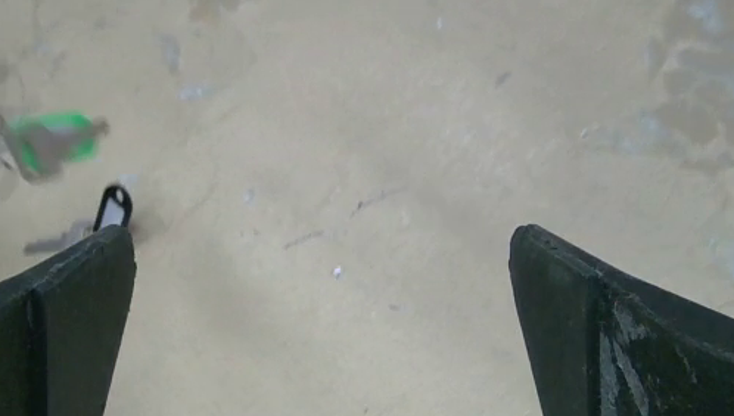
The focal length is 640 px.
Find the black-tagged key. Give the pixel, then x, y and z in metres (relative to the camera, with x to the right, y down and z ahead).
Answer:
(112,208), at (-0.145, 0.000, 0.355)

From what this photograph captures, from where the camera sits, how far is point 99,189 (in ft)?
1.27

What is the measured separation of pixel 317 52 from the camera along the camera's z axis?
0.39 meters

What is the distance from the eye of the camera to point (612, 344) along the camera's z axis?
102mm

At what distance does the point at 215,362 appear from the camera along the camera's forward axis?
0.33 m

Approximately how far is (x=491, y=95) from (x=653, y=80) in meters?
0.08

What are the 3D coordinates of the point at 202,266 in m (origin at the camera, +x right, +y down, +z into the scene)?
(-0.092, 0.032, 0.354)

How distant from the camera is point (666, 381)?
86 mm

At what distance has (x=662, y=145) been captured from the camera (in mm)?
320

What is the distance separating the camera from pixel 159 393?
1.098 feet

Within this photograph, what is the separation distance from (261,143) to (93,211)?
0.11 metres

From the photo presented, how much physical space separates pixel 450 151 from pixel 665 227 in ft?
0.36

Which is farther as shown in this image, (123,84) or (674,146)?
(123,84)

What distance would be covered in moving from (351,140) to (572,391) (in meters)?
0.26

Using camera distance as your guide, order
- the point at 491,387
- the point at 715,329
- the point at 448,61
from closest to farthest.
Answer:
the point at 715,329 → the point at 491,387 → the point at 448,61

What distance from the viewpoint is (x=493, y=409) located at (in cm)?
29.7

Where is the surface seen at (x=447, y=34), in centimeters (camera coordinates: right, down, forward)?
(4.6, -10.1, 36.9)

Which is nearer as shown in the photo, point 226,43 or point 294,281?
point 294,281
